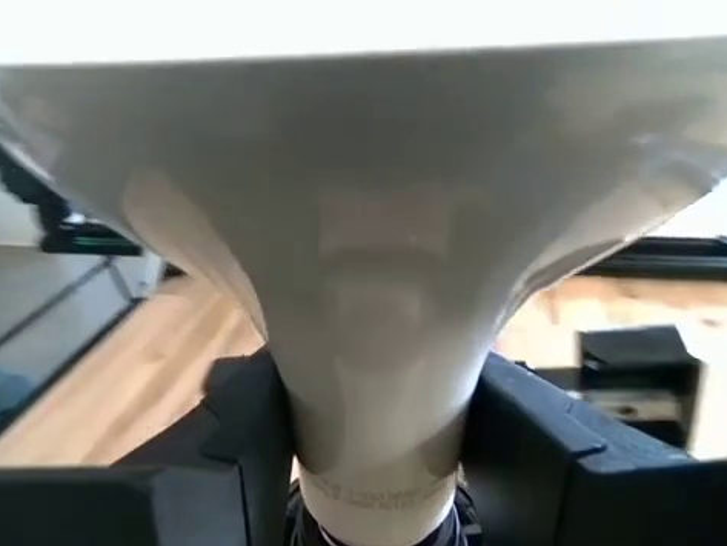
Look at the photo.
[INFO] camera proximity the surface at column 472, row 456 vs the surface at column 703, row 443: The surface at column 472, row 456.
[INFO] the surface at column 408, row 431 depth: 0.076 m.
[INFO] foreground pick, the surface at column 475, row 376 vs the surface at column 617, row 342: The surface at column 475, row 376.
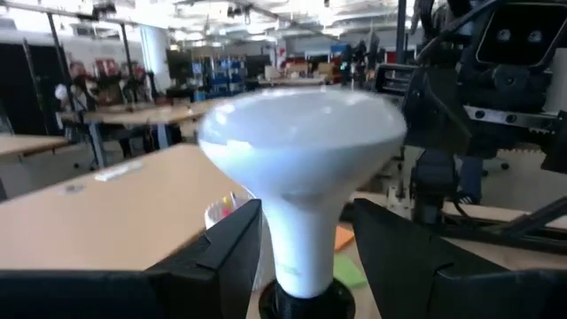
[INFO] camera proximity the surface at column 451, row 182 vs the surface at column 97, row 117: The surface at column 451, row 182.
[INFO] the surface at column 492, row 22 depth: 0.196 m.
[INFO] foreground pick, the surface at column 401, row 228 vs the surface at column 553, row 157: The surface at column 401, row 228.
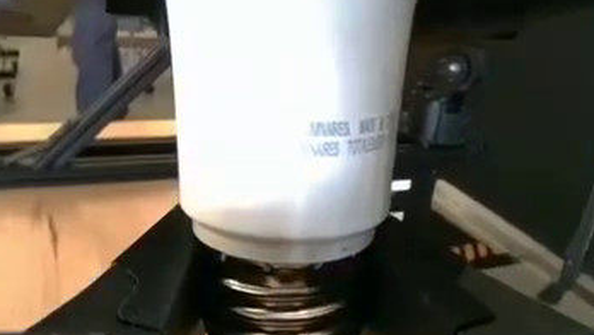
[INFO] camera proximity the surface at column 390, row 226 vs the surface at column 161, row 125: The surface at column 390, row 226.
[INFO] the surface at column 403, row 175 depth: 0.652 m.
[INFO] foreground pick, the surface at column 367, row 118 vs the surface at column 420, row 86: The surface at column 367, row 118.
